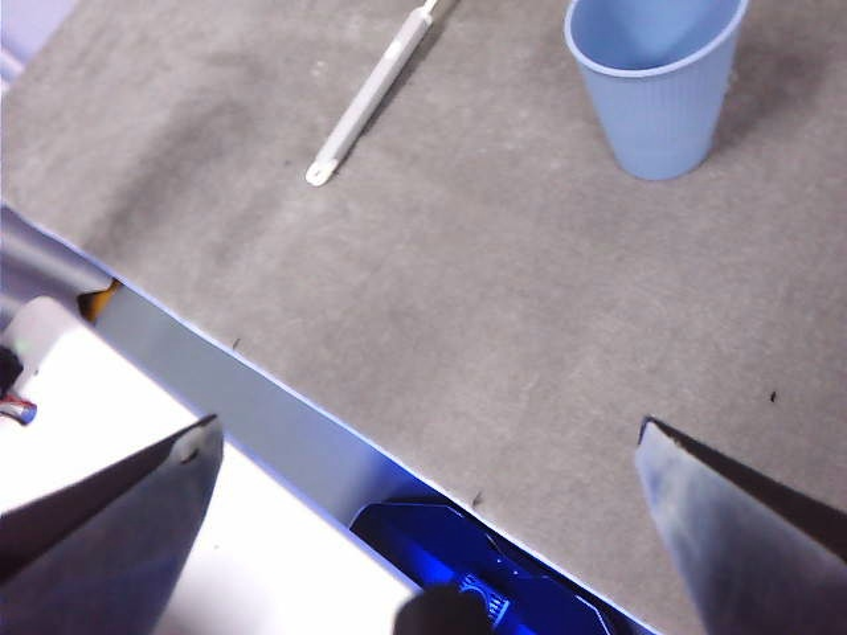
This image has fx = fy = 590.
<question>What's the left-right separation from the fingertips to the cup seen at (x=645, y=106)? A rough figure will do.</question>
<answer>Right: 4 inches</answer>
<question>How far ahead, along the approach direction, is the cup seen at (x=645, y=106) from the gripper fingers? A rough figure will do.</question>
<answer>Approximately 8 inches</answer>
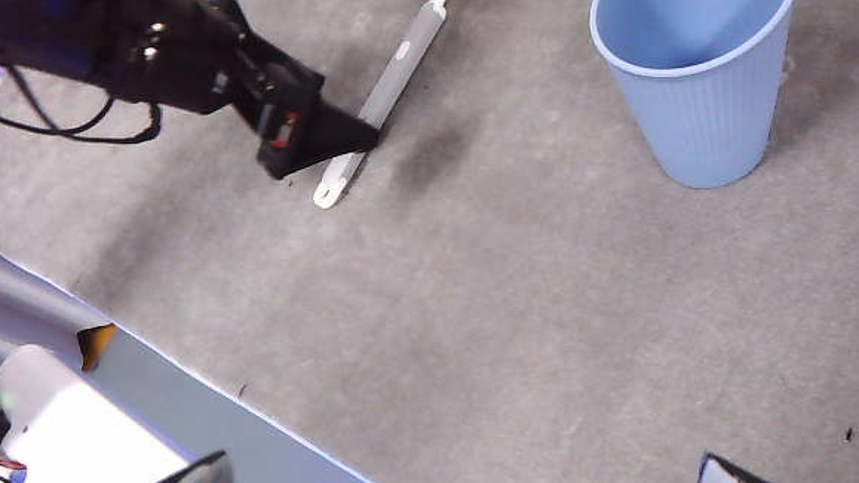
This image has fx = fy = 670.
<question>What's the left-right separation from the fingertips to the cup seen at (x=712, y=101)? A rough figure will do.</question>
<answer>Right: 4 inches</answer>
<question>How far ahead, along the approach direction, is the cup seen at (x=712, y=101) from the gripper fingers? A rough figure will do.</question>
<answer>Approximately 7 inches</answer>
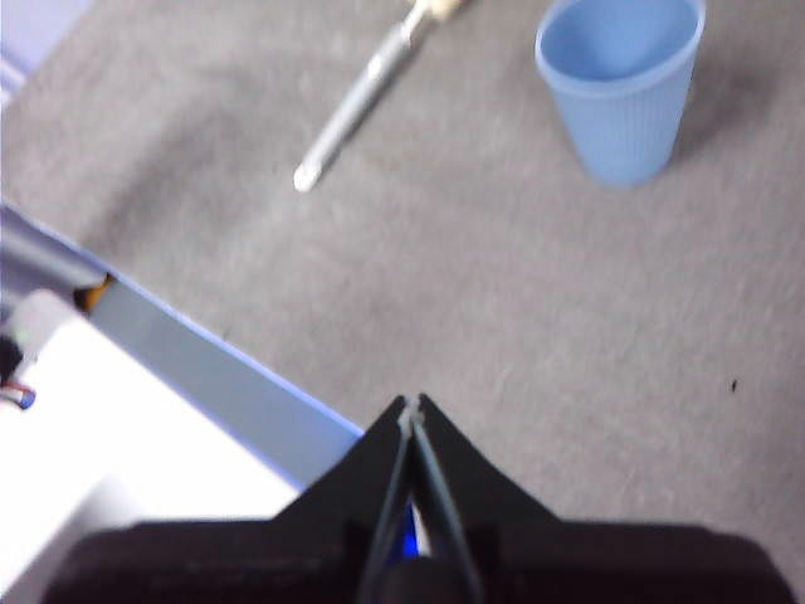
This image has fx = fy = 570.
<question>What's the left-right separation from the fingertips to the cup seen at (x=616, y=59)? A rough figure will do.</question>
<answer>Right: 5 inches</answer>
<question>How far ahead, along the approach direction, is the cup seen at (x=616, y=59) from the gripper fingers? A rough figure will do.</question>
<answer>Approximately 10 inches</answer>
